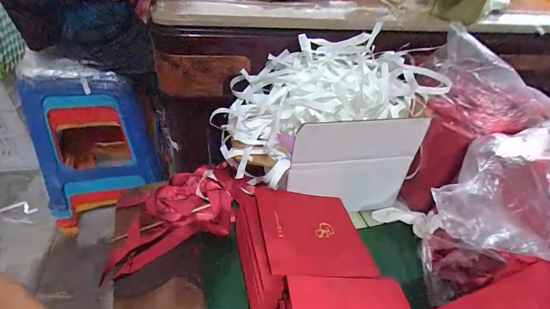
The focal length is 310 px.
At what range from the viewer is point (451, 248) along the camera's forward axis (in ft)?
1.413

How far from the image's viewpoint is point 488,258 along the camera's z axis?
399 mm

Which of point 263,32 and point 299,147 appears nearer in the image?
point 299,147

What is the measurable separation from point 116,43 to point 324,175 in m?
0.559

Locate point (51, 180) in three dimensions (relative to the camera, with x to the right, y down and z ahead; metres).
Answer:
(-0.684, 0.081, 0.939)

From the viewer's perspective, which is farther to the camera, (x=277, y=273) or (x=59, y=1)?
(x=59, y=1)

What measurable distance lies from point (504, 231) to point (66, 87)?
0.939 meters

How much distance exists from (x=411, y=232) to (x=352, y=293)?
0.195 metres

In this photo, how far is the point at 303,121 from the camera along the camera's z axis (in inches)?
15.44

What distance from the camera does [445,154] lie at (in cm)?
46.8

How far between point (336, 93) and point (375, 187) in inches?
6.61

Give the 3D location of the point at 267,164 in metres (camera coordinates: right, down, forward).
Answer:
(-0.010, 0.014, 0.419)

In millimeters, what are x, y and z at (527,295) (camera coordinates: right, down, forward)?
(237, 132, 288)

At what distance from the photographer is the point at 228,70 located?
0.482 m

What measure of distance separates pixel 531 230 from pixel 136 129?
86.0 cm

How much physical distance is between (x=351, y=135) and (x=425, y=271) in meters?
0.209

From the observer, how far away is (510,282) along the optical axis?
29.9cm

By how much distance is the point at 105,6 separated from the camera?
2.144ft

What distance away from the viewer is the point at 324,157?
0.425 m

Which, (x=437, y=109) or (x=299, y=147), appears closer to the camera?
(x=299, y=147)

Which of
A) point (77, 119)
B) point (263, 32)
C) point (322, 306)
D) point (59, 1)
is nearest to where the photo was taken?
point (322, 306)

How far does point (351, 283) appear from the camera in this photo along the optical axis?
34.6 cm

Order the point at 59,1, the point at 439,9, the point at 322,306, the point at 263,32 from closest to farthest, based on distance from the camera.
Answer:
the point at 322,306 → the point at 263,32 → the point at 439,9 → the point at 59,1
